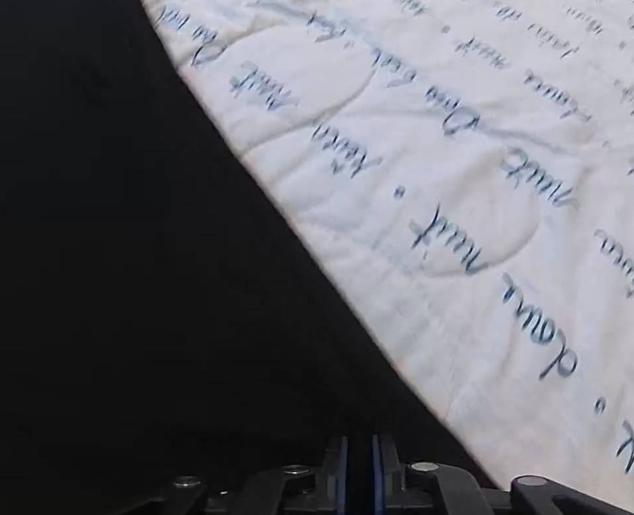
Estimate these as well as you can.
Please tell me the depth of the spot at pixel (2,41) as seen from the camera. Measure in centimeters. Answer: 27.0 centimeters
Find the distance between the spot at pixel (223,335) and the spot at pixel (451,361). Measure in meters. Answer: 0.081 meters
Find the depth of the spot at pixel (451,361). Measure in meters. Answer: 0.169 meters
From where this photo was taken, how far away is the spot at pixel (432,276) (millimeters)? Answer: 187 millimeters
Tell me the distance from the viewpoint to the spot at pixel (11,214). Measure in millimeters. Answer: 196 millimeters
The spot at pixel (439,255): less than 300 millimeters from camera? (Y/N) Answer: Y
